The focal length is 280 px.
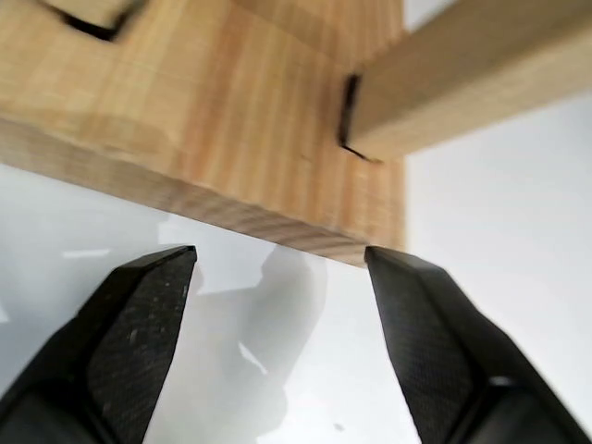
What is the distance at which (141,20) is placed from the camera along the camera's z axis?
0.313ft

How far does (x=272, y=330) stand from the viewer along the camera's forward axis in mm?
111

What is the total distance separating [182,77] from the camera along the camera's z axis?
9.7 cm

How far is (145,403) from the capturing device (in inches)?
2.69

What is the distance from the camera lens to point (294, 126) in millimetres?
114

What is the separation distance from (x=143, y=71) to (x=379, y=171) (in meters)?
0.097

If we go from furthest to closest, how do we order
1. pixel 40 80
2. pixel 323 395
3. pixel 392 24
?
pixel 392 24 > pixel 323 395 > pixel 40 80

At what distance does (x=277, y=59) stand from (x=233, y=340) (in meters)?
0.117

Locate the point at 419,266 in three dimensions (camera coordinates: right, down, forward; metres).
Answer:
(0.033, 0.007, 0.072)

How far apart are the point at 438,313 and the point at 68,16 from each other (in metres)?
0.134

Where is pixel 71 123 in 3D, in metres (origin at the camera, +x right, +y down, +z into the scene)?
(-0.061, -0.032, 0.079)

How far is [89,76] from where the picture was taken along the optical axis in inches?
3.30

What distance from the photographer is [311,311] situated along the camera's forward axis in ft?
0.394

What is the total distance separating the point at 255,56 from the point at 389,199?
8.2cm

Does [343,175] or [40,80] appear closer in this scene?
[40,80]

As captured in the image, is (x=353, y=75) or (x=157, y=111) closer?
(x=157, y=111)

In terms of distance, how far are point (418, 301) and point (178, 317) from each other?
6.8 centimetres

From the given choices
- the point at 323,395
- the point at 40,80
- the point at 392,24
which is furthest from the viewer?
the point at 392,24

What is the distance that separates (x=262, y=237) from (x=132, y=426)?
7.5 cm

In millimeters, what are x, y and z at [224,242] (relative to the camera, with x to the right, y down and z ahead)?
(-27, 2, 114)

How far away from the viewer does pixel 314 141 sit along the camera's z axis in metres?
0.116

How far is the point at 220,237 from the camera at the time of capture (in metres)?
0.115
